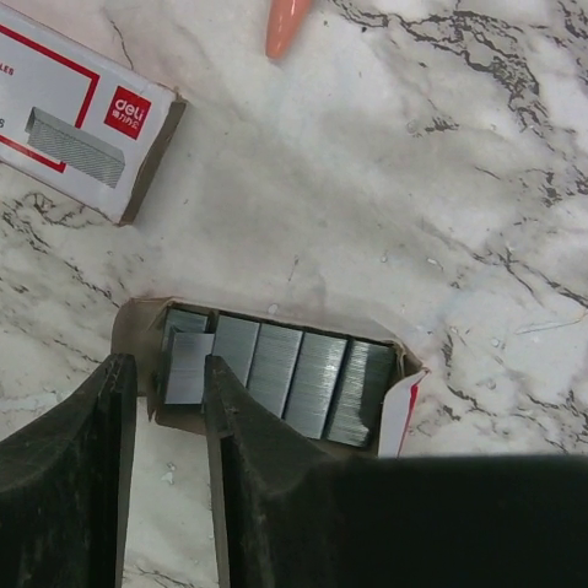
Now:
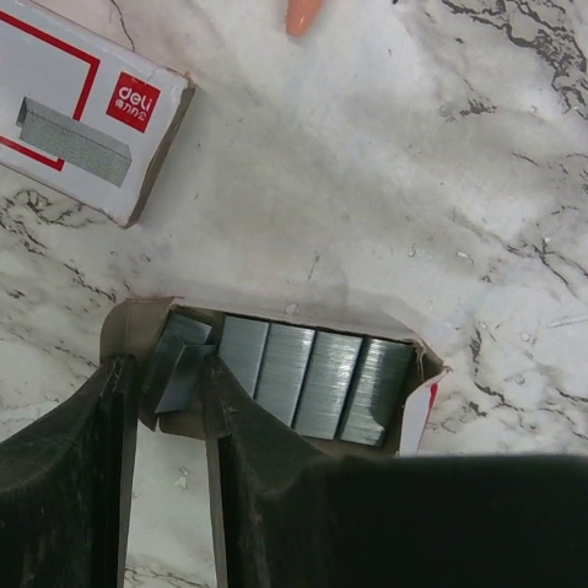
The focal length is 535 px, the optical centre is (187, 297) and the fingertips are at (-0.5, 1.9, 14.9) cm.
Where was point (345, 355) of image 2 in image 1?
[331, 356]
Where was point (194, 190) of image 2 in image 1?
[184, 196]
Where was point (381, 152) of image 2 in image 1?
[354, 164]
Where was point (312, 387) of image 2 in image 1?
[300, 386]
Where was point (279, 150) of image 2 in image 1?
[261, 161]
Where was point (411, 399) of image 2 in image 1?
[387, 401]
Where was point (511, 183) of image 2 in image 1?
[475, 195]
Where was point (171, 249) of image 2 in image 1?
[162, 250]
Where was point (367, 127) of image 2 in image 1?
[341, 141]
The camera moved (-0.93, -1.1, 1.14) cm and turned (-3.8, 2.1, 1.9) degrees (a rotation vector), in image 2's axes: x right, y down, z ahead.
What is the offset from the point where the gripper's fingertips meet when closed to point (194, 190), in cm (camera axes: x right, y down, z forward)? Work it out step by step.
In image 1: (184, 196)
Lens distortion: small
Without the rotation = (184, 196) rotated by (3.8, -2.1, -1.9) degrees = (160, 159)
Parallax in x = 160 − 194 = -34 px
Pixels from centre = 160 − 187 = -27 px
Depth = (focal length × move right − pixels from centre × move ahead) / parallax = (535 × (-0.93) − (-27) × 1.14) / (-34) = (-497.55 − (-30.78)) / (-34) = -466.77 / (-34) = 13.7 cm
Right of the camera = (x − centre x) × depth / focal length = (194 − 187) × 13.7 / 535 = 0.2 cm
Down from the camera = (y − centre y) × depth / focal length = (190 − 297) × 13.7 / 535 = -2.7 cm
From the fingertips = (right, down, depth) − fingertips = (0.2, -2.7, 13.7) − (-0.5, 1.9, 14.9) = (0.7, -4.6, -1.2) cm
Between the fingers? no
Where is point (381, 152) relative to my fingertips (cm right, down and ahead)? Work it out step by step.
In image 1: (354, 164)
Lens distortion: small
Without the rotation = (354, 164) rotated by (3.8, -2.1, -1.9) degrees = (331, 122)
Parallax in x = 331 − 381 = -50 px
Pixels from centre = 331 − 187 = 144 px
Depth = (focal length × move right − pixels from centre × move ahead) / parallax = (535 × (-0.93) − 144 × 1.14) / (-50) = (-497.55 − 164.16) / (-50) = -661.71 / (-50) = 13.2 cm
Right of the camera = (x − centre x) × depth / focal length = (381 − 187) × 13.2 / 535 = 4.8 cm
Down from the camera = (y − centre y) × depth / focal length = (152 − 297) × 13.2 / 535 = -3.6 cm
From the fingertips = (right, down, depth) − fingertips = (4.8, -3.6, 13.2) − (-0.5, 1.9, 14.9) = (5.3, -5.5, -1.7) cm
Between the fingers? no
